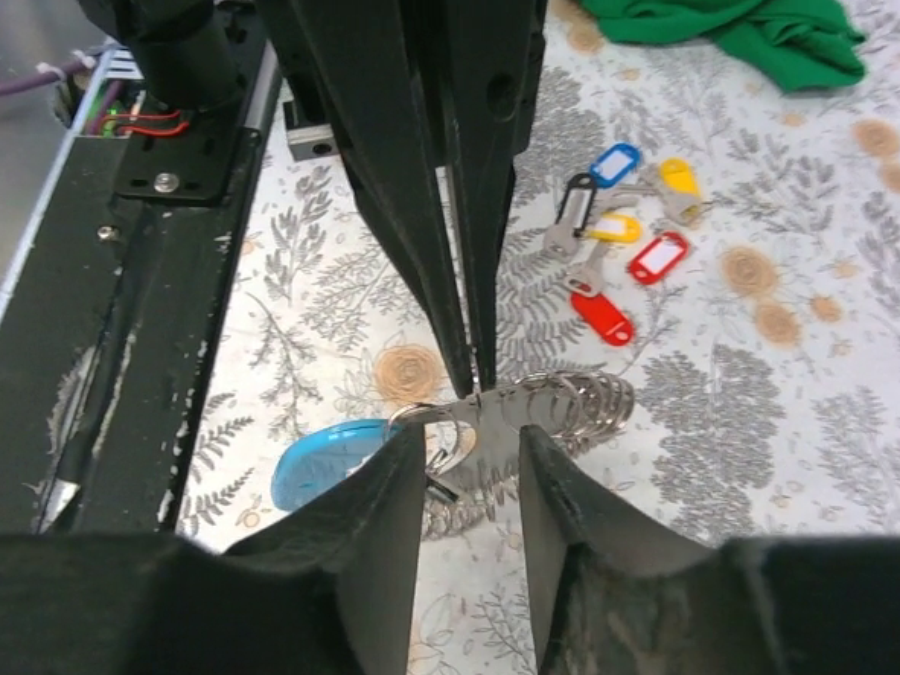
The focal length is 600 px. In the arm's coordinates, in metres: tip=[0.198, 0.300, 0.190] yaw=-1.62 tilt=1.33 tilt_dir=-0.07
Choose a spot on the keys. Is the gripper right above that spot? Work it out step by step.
Keys: at (614, 221)
Spot straight below the gripper: (449, 552)
Error right in the picture ~ 0.108 m
Error up in the picture ~ 0.217 m
Picture right, in the arm's axes = (cos(yaw), sin(yaw)) = (cos(-1.62), sin(-1.62)) = (-0.049, -0.999)
Picture up, in the arm's axes = (-sin(yaw), cos(yaw)) = (0.999, -0.049)
Move = error right * picture right + error up * picture up = 0.108 * (-0.049, -0.999) + 0.217 * (0.999, -0.049) = (0.211, -0.119) m
Goal = tip + move = (0.198, 0.300) + (0.211, -0.119) = (0.409, 0.181) m
Distance to move = sqrt(0.211**2 + (-0.119)**2) = 0.242 m
Lined up (within 0.02 m)? 0.242 >= 0.02, so no
